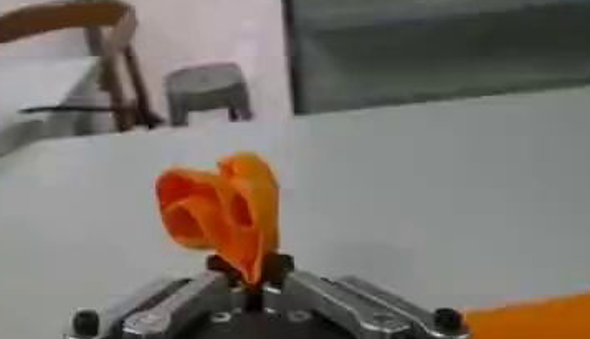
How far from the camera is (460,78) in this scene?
1.724 m

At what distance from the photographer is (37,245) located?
1.512 ft

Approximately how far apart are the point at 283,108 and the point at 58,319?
163.9 cm

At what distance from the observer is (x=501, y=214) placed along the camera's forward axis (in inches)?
18.08

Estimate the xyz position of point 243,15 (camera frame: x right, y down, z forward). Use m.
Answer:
(-0.178, -0.528, 1.835)

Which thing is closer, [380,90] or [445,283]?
[445,283]

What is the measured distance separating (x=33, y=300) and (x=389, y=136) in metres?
0.376

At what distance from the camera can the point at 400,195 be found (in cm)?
48.9

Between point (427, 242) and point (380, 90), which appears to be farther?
point (380, 90)

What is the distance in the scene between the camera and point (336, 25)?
1.276m

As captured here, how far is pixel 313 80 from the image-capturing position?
1.714m

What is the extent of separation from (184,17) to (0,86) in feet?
3.468

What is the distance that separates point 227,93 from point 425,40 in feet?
1.999

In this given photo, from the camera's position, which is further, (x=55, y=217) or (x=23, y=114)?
(x=23, y=114)

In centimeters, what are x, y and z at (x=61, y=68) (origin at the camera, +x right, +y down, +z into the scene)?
(-41.2, -17.7, 90.7)

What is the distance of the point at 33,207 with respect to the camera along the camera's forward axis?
0.516 metres

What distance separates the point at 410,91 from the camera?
1.735 m

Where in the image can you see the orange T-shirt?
[223,210]
